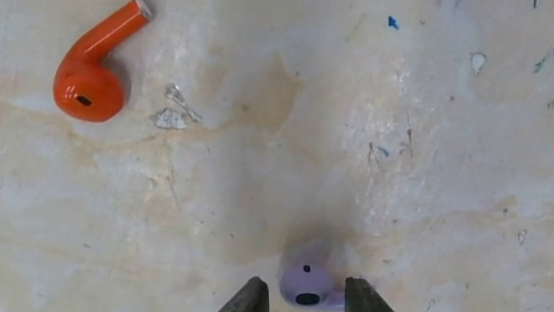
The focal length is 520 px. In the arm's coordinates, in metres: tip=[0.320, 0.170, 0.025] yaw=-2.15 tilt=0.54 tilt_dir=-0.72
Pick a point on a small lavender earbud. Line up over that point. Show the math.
Small lavender earbud: at (309, 288)
Going straight down, the gripper lands at: (307, 281)
Error right in the image ≈ 0.001 m
Error up in the image ≈ -0.002 m
Image right, in the arm's axes = (cos(yaw), sin(yaw)) = (cos(-2.15), sin(-2.15)) = (-0.547, -0.837)
Image up, in the arm's axes = (-sin(yaw), cos(yaw)) = (0.837, -0.547)
Move = error right * image right + error up * image up = 0.001 * (-0.547, -0.837) + (-0.002) * (0.837, -0.547) = (-0.002, 0.000) m
Target = tip + move = (0.320, 0.170) + (-0.002, 0.000) = (0.318, 0.170) m
Length of the move = sqrt((-0.002)^2 + 0.000^2) = 0.002 m
Lined up before moving (within 0.02 m)? 0.002 < 0.02, so yes
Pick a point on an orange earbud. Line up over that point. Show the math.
Orange earbud: at (87, 88)
Going straight down, the gripper lands at: (307, 281)
Error right in the image ≈ -0.053 m
Error up in the image ≈ 0.056 m
Image right, in the arm's axes = (cos(yaw), sin(yaw)) = (cos(-2.15), sin(-2.15)) = (-0.547, -0.837)
Image up, in the arm's axes = (-sin(yaw), cos(yaw)) = (0.837, -0.547)
Move = error right * image right + error up * image up = -0.053 * (-0.547, -0.837) + 0.056 * (0.837, -0.547) = (0.076, 0.014) m
Target = tip + move = (0.320, 0.170) + (0.076, 0.014) = (0.396, 0.184) m
Length of the move = sqrt(0.076^2 + 0.014^2) = 0.077 m
Lined up before moving (within 0.02 m)? 0.077 >= 0.02, so no
